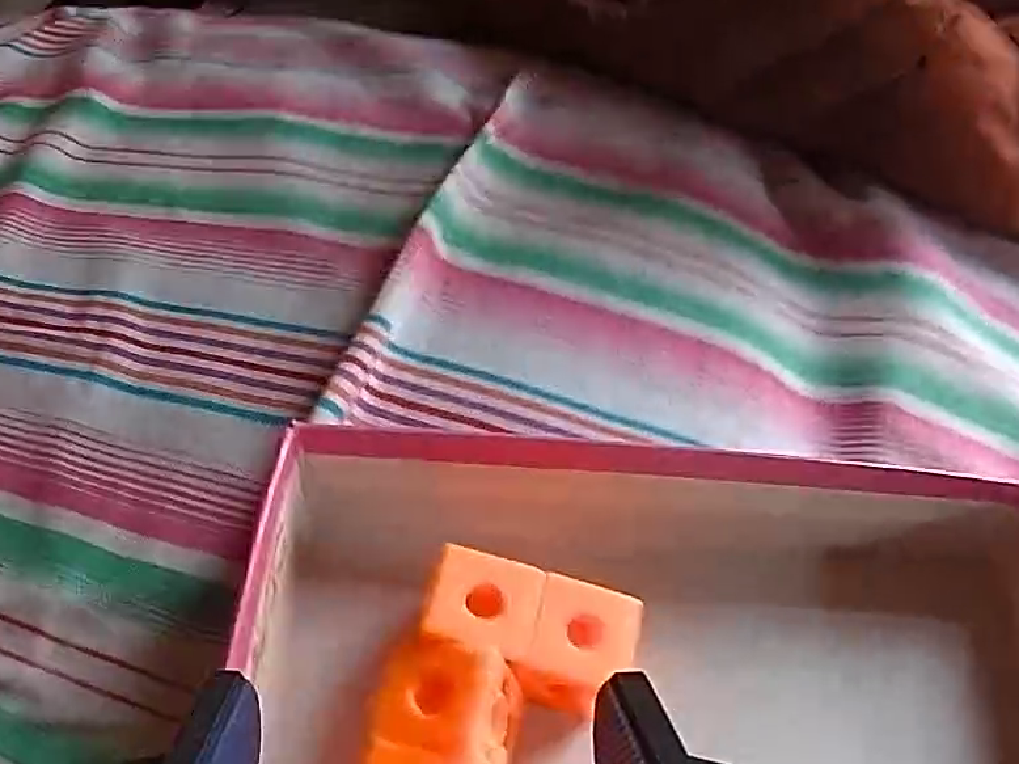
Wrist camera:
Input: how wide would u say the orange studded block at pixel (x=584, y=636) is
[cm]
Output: approximately 2.0 centimetres
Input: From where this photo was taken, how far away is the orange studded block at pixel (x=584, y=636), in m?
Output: approximately 0.147 metres
